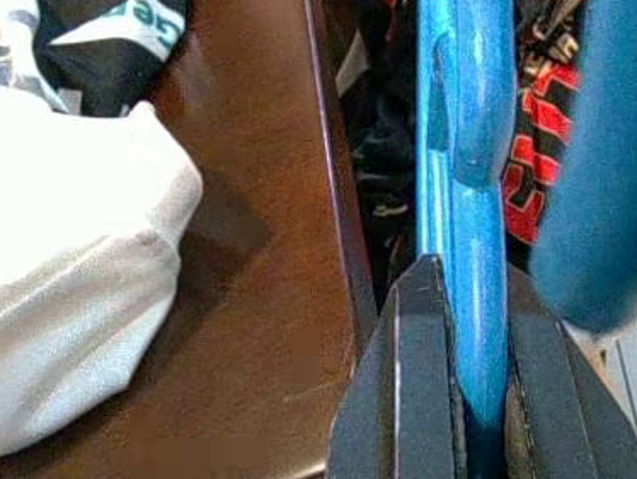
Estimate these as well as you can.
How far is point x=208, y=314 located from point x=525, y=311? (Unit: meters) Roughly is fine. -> Close to 0.15m.
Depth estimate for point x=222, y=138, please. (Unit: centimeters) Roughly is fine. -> Depth: 27cm.
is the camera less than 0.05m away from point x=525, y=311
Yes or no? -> no
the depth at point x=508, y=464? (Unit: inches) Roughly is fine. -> Around 3in.
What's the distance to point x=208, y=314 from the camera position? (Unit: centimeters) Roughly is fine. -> 22cm.
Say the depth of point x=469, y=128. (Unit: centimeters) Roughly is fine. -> Somewhere near 8cm.
